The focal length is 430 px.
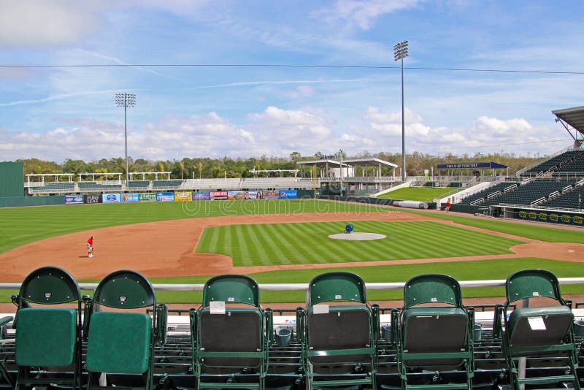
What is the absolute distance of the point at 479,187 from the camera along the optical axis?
5438cm

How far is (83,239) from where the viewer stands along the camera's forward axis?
3114cm

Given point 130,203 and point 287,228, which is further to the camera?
point 130,203

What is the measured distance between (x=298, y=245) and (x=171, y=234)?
1215 centimetres

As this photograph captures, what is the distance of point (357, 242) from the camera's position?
2764cm

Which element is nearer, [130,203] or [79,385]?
[79,385]

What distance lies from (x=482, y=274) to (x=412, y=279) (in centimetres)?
1503

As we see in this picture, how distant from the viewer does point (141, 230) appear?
36250mm

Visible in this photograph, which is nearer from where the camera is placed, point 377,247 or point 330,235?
point 377,247

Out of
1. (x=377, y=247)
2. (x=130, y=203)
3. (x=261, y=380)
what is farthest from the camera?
(x=130, y=203)

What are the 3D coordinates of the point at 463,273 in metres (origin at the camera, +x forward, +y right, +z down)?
(17.75, 7.18, 3.28)

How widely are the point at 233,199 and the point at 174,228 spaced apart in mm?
42029

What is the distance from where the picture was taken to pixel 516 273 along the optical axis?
4238 mm

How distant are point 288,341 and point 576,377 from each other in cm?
283

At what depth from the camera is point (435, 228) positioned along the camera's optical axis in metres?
34.3

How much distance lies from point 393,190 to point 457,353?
68981mm

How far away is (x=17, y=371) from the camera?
420 centimetres

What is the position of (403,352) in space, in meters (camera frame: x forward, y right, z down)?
(3.77, 0.99, 1.40)

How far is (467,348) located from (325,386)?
1340mm

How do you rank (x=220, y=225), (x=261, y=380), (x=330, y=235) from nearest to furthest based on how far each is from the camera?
(x=261, y=380) → (x=330, y=235) → (x=220, y=225)

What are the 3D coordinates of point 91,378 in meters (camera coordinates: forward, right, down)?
(3.92, -1.85, 1.69)

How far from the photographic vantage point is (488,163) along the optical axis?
5956 centimetres

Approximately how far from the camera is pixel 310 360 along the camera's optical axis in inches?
152
